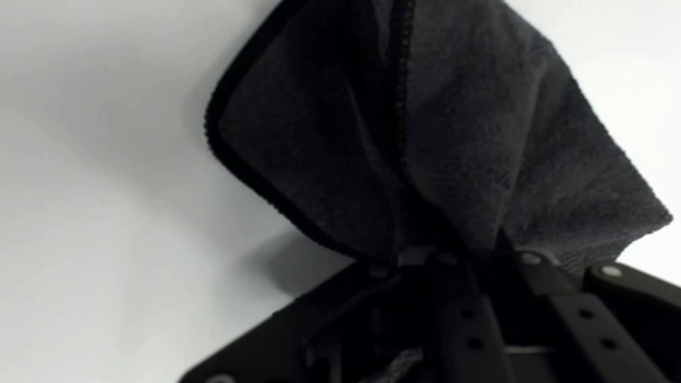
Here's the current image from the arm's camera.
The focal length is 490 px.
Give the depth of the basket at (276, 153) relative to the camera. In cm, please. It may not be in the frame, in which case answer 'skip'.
skip
Locate the towel and estimate the distance from the camera (cm). It may not be in the frame, in which case answer 'skip'.
(472, 110), 13.7 cm
If I'm looking through this camera, how far away is point (392, 196) (cm)?
roughly 15.1 cm
Could you work out the distance between point (105, 190) and point (53, 37) (cm)?
roughly 5.7 cm
